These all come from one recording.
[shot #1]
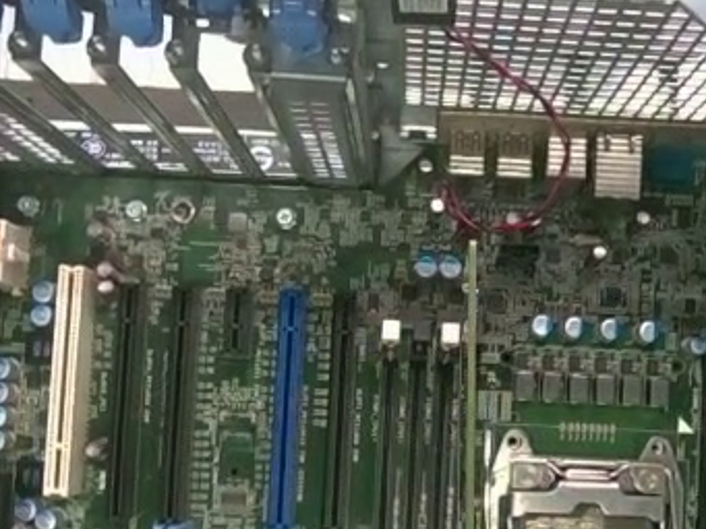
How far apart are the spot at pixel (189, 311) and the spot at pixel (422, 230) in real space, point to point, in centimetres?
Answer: Around 9.5 cm
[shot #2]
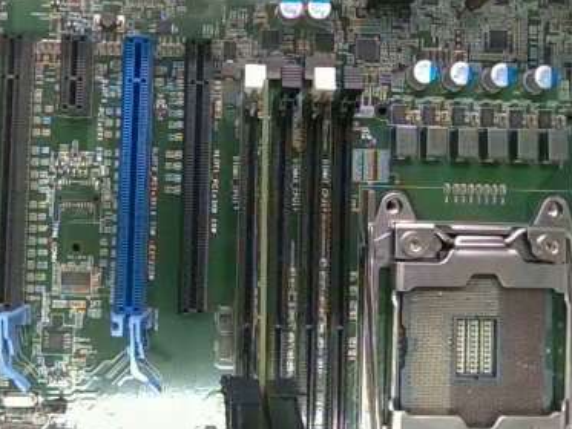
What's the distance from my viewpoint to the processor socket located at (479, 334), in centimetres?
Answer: Around 21.4 cm
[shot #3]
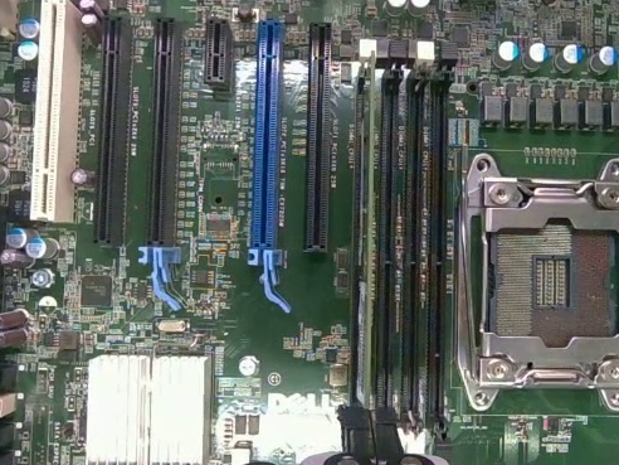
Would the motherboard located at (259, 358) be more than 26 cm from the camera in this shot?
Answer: Nope
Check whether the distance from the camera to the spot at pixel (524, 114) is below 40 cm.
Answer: Yep
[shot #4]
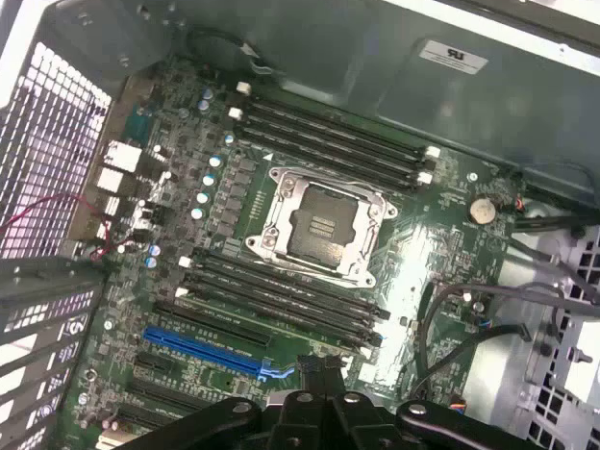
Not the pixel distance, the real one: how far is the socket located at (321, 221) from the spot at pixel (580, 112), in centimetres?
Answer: Around 17.6 cm
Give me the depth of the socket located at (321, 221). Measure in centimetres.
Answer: Around 30.1 cm
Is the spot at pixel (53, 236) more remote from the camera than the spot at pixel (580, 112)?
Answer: Yep
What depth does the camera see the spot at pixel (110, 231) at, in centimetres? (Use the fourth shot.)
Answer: Around 29.9 cm
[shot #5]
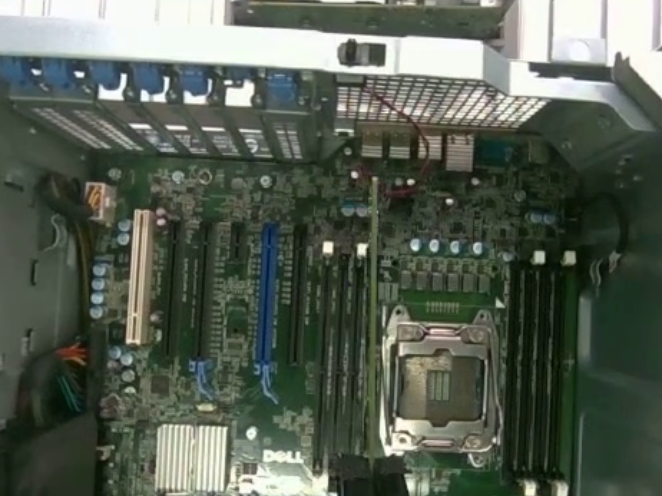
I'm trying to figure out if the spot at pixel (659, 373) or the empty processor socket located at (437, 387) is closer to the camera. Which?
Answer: The spot at pixel (659, 373)
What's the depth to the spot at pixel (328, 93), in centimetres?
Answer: Around 29.8 cm
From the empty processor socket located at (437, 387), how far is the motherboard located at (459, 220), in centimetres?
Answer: Around 11.1 cm
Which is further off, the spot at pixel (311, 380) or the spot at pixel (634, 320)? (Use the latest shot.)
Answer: The spot at pixel (311, 380)
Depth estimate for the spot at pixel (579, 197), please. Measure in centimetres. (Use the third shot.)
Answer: Around 19.2 cm
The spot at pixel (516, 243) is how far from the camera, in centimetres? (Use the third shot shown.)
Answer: Around 19.5 cm
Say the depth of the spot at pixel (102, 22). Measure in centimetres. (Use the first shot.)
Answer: Around 22.2 cm
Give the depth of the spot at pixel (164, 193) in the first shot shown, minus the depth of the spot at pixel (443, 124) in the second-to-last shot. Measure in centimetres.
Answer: 5.8 cm
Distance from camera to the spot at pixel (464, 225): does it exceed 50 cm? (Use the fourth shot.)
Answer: Nope
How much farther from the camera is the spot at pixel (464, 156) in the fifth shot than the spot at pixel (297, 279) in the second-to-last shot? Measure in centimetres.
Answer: 4.9 cm
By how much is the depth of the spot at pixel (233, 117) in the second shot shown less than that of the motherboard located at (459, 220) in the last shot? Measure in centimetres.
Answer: 17.0 cm
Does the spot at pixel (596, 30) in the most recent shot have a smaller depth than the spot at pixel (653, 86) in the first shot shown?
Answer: Nope
